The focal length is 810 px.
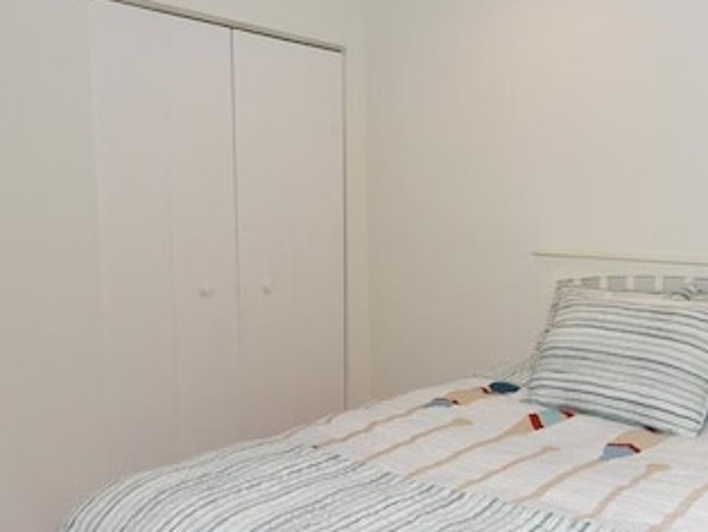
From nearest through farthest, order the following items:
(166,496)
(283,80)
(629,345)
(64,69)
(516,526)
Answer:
(516,526) < (166,496) < (629,345) < (64,69) < (283,80)

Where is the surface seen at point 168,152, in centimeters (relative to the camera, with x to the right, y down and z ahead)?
(-68, -42, 322)

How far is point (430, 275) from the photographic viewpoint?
3624mm

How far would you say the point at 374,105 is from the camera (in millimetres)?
3806

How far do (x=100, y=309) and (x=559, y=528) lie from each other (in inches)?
82.1

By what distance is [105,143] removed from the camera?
10.0 ft

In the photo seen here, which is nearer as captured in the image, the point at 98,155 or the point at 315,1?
the point at 98,155

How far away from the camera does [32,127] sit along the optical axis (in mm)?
2881

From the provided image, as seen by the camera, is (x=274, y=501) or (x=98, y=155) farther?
(x=98, y=155)

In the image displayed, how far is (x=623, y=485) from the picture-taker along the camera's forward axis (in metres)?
1.67

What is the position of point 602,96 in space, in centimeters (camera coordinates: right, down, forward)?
(93, -64, 294)

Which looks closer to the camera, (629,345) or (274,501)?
(274,501)

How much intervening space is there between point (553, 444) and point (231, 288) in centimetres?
180

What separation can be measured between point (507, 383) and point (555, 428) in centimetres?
49

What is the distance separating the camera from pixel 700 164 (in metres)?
2.67

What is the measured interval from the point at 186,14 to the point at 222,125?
43cm

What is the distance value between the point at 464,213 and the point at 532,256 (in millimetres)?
395

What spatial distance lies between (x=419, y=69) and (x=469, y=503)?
239 cm

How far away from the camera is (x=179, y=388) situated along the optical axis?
3312 mm

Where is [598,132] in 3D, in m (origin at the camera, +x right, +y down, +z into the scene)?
(0.92, -0.51, 2.96)

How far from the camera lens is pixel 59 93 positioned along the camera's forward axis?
2.94m

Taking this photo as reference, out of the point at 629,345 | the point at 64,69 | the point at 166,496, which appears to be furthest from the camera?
the point at 64,69

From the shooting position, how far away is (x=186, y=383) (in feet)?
10.9
